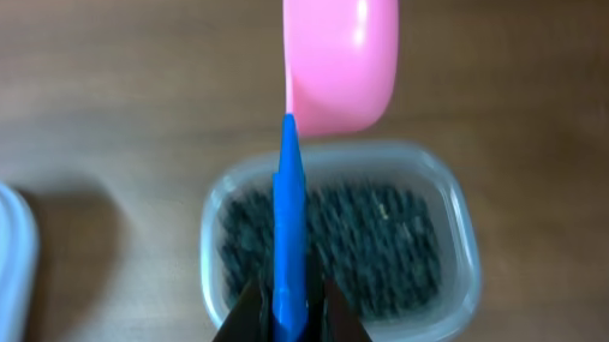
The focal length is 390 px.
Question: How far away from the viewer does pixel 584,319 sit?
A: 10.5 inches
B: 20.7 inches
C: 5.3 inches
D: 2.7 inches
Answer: A

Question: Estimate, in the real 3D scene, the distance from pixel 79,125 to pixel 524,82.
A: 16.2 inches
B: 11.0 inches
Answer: A

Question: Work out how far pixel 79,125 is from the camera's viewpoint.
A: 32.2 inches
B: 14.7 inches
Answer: B

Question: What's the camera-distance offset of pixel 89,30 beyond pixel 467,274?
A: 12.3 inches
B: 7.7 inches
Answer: B

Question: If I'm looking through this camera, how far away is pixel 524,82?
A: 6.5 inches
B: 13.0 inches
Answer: B

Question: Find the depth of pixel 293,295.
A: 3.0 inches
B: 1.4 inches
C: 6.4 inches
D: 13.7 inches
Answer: A

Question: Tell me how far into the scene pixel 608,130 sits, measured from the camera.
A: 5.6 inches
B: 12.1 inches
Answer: B

